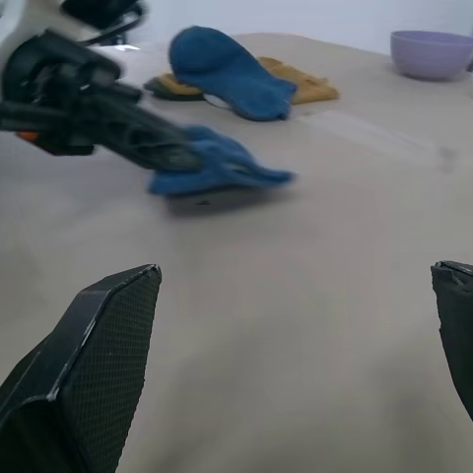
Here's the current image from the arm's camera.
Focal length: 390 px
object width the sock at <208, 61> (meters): 0.06
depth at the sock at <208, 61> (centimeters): 42
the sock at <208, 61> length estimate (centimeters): 14
